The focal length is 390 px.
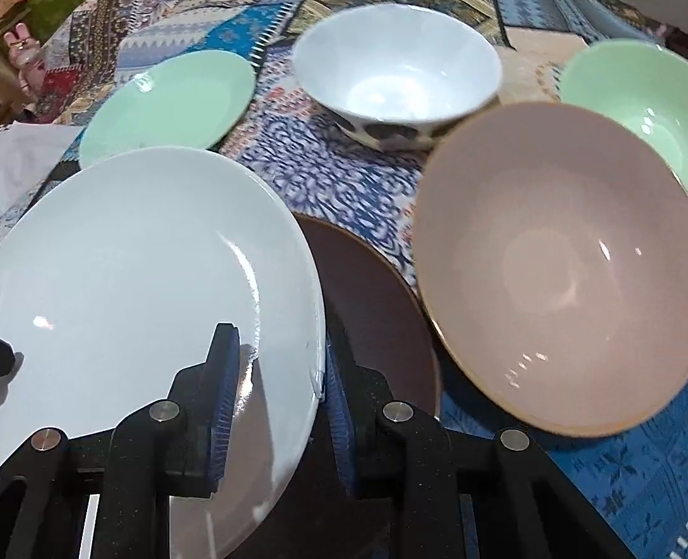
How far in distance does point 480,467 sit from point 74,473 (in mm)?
82

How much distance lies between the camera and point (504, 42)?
334 mm

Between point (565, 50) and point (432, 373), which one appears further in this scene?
point (565, 50)

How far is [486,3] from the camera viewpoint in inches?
14.18

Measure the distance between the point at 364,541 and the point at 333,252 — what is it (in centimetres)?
13.3

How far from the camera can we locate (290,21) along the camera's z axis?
35.3 cm

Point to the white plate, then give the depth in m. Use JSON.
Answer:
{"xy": [133, 280], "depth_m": 0.149}

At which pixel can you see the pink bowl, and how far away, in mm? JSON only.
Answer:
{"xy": [564, 260], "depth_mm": 189}

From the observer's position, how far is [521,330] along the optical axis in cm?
17.8

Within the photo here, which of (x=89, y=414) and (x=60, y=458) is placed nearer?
(x=60, y=458)

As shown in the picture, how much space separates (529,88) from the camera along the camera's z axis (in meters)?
0.25

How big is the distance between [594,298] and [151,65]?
62.4 centimetres

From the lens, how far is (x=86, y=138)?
0.30 metres

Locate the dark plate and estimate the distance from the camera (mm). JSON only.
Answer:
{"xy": [375, 305], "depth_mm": 177}

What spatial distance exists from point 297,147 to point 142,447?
22.9 centimetres

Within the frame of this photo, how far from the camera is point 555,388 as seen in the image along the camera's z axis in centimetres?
15.3

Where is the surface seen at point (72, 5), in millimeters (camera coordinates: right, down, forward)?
(-1014, -1068, 959)

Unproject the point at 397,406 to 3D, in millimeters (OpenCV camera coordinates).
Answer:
(13, 29, 85)

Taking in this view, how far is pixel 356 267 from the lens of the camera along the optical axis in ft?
0.61

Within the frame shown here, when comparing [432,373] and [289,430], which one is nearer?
[289,430]
